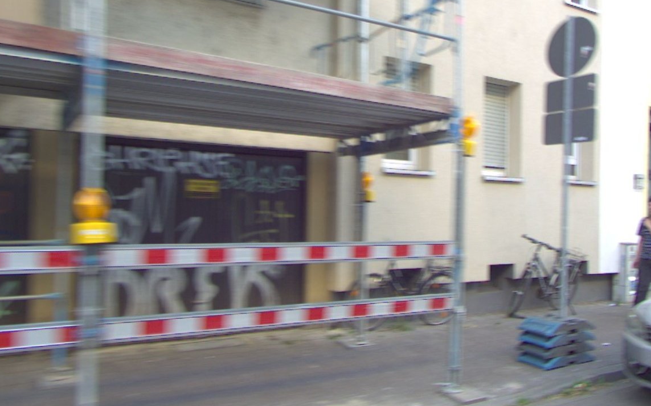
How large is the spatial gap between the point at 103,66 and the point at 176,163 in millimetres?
2438

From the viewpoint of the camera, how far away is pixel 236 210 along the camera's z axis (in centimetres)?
636

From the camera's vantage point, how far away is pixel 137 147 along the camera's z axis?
5.86 metres

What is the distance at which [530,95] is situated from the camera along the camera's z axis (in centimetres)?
871

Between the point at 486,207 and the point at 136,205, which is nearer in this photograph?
the point at 136,205

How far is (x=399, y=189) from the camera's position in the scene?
736 centimetres

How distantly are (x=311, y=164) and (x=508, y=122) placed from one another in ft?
11.8

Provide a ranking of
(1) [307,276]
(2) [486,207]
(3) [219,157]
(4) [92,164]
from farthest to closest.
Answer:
(2) [486,207]
(1) [307,276]
(3) [219,157]
(4) [92,164]

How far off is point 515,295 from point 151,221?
5114mm

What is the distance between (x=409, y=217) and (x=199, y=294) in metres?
2.92

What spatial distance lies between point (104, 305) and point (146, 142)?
1678mm

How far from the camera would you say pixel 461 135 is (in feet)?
16.5

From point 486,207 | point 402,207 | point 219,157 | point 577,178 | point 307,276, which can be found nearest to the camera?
point 219,157

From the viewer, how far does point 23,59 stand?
3553 millimetres

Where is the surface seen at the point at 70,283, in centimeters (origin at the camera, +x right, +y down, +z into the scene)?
(-250, 76, 540)

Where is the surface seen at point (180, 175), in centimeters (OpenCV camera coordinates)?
(-159, -29, 609)

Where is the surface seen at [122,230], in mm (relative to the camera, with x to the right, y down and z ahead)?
(-2113, 270, 5772)

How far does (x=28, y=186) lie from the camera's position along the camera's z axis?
5.25 m

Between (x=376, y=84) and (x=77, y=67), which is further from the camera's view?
(x=376, y=84)

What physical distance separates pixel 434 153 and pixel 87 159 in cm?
442

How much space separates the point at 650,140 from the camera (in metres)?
11.6

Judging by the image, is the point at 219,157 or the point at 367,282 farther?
the point at 367,282

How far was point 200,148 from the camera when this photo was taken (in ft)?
20.4
